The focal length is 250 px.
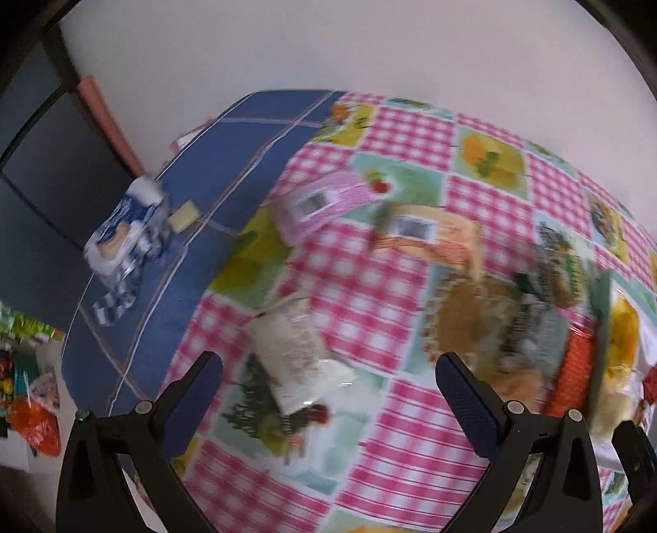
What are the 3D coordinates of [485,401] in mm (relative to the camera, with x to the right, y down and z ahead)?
(53, 41, 66)

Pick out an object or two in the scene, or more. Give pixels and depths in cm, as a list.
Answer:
- tablecloth (410, 442): 16.3 cm
- white packet (299, 361): 18.4 cm

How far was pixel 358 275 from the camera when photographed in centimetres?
22.9

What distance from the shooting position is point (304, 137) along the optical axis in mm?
332

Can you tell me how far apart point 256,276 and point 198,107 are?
0.67 meters

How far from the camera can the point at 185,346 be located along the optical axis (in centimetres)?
21.7

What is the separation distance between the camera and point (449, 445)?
157 mm

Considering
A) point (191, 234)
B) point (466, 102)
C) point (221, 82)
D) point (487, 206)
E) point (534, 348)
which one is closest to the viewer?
point (534, 348)

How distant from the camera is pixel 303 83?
40.5 centimetres

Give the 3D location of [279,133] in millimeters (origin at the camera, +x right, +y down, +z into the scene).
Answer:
(-76, -235, 346)

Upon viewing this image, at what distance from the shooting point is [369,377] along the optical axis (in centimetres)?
19.0

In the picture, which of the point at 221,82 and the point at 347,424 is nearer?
the point at 347,424

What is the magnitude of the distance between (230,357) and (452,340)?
7.72 inches

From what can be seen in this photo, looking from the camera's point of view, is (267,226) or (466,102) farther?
(466,102)

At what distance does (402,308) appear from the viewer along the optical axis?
0.693 feet

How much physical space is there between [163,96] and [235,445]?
3.085ft

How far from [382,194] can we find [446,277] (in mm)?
117

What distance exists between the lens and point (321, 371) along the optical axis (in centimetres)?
18.2
